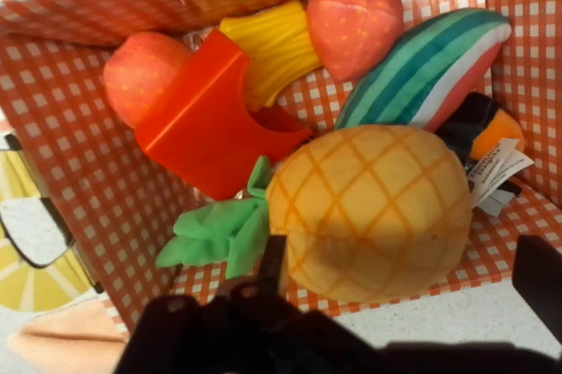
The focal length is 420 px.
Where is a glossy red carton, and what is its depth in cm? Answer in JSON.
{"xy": [206, 122], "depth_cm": 20.0}
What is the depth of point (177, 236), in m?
0.232
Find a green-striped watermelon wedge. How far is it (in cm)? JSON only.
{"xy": [423, 70], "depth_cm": 20.5}
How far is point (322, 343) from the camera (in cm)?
8.9
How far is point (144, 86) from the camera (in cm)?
20.5
